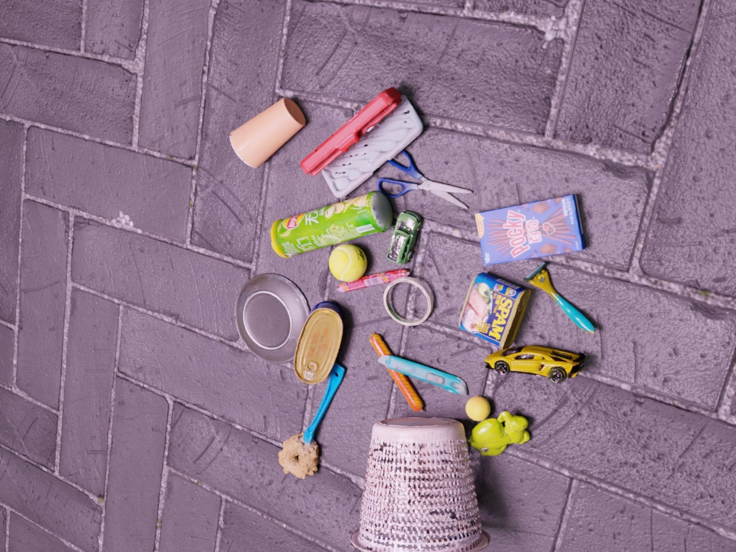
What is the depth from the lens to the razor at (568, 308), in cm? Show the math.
Edge pixels: (536, 268), (592, 333)
Real size across the line of sight ≈ 13.2 cm
Apparent size = √((592 − 536)² + (333 − 268)²) = 86 px
Focal length ≈ 700 px
Distance from the camera = focal length × real size ÷ apparent size = 700 × 13.2 ÷ 86 = 107.4 cm
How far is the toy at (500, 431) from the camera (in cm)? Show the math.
Edge pixels: (471, 445), (528, 419)
Real size across the line of sight ≈ 10.2 cm
Apparent size = √((528 − 471)² + (445 − 419)²) = 63 px
Distance from the camera = focal length × real size ÷ apparent size = 700 × 10.2 ÷ 63 = 113.3 cm
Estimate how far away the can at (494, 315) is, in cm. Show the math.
Edge pixels: (505, 279), (482, 339)
Real size across the line of sight ≈ 10.0 cm
Apparent size = √((505 − 482)² + (339 − 279)²) = 64 px
Distance from the camera = focal length × real size ÷ apparent size = 700 × 10.0 ÷ 64 = 109.4 cm
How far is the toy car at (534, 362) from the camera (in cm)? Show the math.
Edge pixels: (487, 355), (581, 370)
Real size across the line of sight ≈ 14.7 cm
Apparent size = √((581 − 487)² + (370 − 355)²) = 95 px
Distance from the camera = focal length × real size ÷ apparent size = 700 × 14.7 ÷ 95 = 108.3 cm
